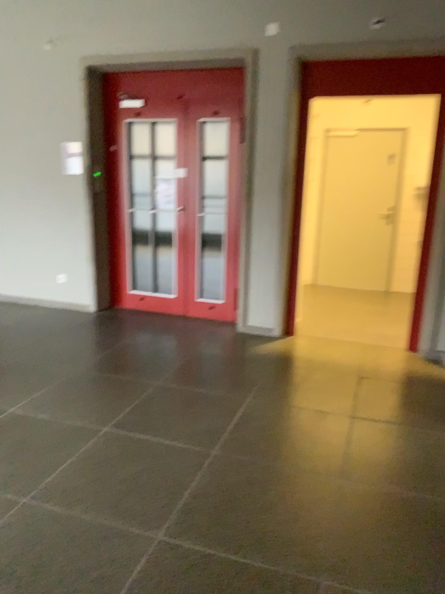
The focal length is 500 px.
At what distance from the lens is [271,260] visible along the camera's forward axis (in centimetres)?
445

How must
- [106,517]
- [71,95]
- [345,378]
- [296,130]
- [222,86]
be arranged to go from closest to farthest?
[106,517]
[345,378]
[296,130]
[222,86]
[71,95]

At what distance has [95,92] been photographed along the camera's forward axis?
4801 mm

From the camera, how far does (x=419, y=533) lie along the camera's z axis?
6.95 feet

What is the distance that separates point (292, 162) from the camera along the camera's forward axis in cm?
430

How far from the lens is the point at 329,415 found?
10.3 feet

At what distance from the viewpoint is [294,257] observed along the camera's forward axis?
4.52 meters

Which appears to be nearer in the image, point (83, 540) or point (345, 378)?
point (83, 540)

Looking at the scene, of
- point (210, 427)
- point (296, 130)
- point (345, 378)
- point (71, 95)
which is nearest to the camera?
point (210, 427)

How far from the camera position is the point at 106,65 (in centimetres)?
464

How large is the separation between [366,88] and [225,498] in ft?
10.9

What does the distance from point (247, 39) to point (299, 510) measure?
11.9ft

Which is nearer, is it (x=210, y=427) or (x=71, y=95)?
(x=210, y=427)

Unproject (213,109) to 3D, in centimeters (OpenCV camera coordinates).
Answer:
(-8, -168, 459)

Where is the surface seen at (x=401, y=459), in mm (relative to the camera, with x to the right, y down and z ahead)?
(968, 911, 2674)

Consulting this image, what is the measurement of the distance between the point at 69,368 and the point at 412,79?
3.49 metres

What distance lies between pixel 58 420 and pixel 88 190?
2684mm

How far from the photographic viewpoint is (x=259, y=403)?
3275mm

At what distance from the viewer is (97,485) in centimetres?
238

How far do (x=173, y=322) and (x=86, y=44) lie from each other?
9.04 ft

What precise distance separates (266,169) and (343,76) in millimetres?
951

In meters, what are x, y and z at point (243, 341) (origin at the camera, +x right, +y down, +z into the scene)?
(0.20, 0.46, 4.48)

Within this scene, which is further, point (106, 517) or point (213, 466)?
point (213, 466)
